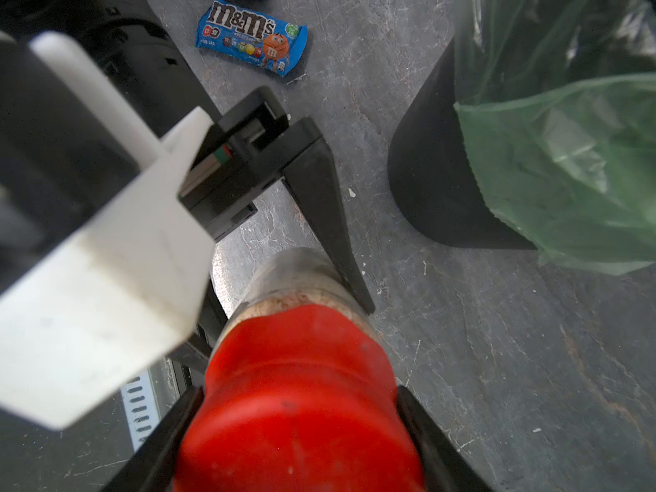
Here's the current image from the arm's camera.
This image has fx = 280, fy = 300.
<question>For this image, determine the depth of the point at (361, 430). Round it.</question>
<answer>6 cm</answer>
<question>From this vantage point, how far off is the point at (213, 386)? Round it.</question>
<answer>7 cm</answer>
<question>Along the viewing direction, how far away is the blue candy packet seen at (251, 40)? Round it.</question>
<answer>31 cm</answer>
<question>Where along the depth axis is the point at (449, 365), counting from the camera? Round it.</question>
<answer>33 cm</answer>
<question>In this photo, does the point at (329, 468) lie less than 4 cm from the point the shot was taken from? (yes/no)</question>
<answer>No</answer>
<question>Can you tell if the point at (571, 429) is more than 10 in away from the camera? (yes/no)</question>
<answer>Yes</answer>
